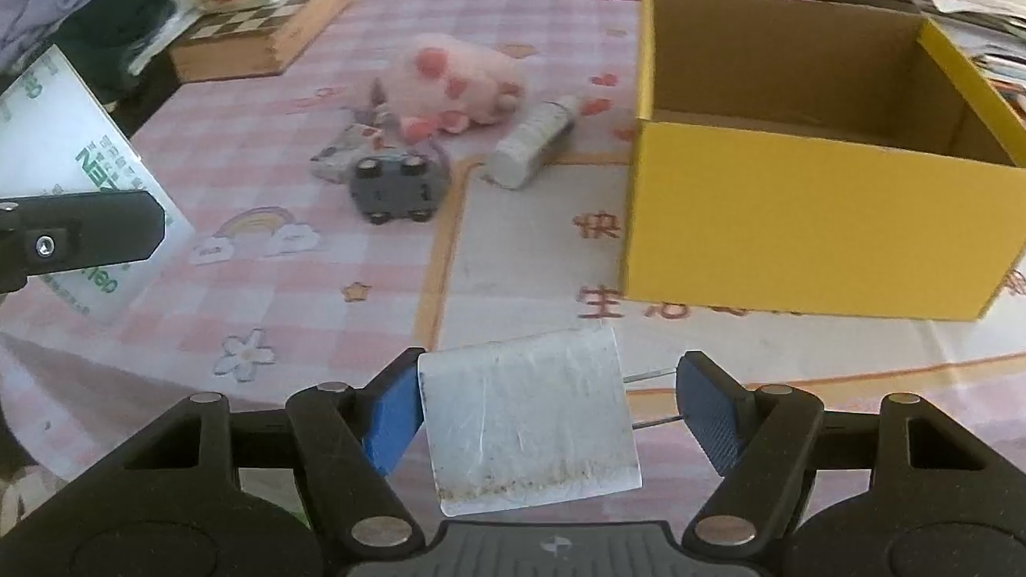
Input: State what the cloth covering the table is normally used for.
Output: It is normally used to cover and protect a table.
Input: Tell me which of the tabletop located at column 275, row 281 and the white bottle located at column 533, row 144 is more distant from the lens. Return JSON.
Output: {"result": "white bottle"}
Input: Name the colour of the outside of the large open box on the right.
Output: The outside of the open box is yellow.
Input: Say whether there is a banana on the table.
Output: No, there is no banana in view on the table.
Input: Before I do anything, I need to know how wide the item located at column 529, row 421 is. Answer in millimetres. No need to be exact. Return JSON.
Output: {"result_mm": 44}
